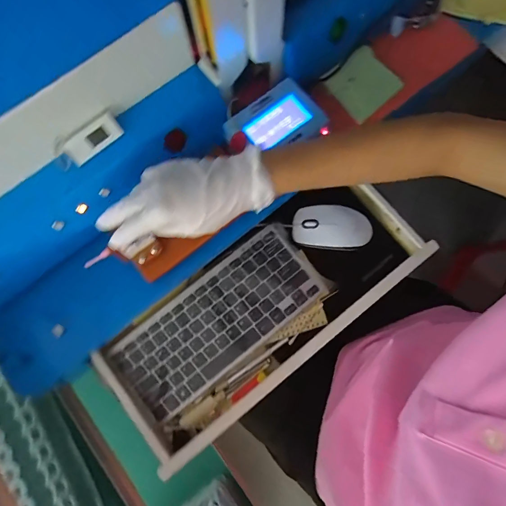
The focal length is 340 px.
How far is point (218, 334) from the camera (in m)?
0.45
